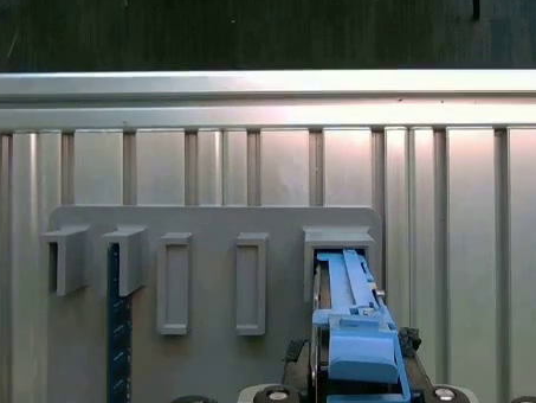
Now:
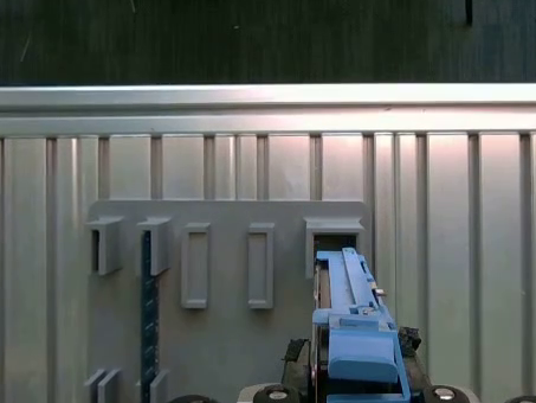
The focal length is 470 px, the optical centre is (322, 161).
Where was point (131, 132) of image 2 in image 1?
[101, 126]
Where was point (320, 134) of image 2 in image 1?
[321, 129]
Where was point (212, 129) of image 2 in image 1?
[195, 123]
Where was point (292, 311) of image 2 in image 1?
[289, 337]
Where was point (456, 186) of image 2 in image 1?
[480, 189]
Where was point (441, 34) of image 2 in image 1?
[447, 29]
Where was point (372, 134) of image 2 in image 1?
[382, 129]
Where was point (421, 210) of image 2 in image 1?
[440, 217]
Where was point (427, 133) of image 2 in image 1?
[447, 127]
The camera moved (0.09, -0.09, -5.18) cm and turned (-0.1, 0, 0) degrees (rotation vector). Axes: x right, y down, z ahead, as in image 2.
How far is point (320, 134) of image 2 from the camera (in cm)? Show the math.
Same point in image 1: (321, 129)
Lens distortion: small
With the camera's turn undone = (321, 129) rotated by (0.1, 0, 0) degrees = (321, 128)
Disparity in y = 128 - 134 = -6 px, too small to triangulate
Estimated depth ≈ 35.3 cm
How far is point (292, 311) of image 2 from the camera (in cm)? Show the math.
Same point in image 1: (289, 337)
Lens distortion: small
With the camera's turn undone = (289, 337) rotated by (0.1, 0, 0) degrees = (289, 336)
Disparity in y = 336 - 311 = 25 px
Pixels from centre = 336 - 161 = 175 px
Depth = (focal length · move down - pixels from centre · move ahead) / disparity = (470 · (-0.09) - 175 · (-5.18)) / 25 = (-42.3 - (-906.5)) / 25 = 864.2 / 25 = 34.6 cm
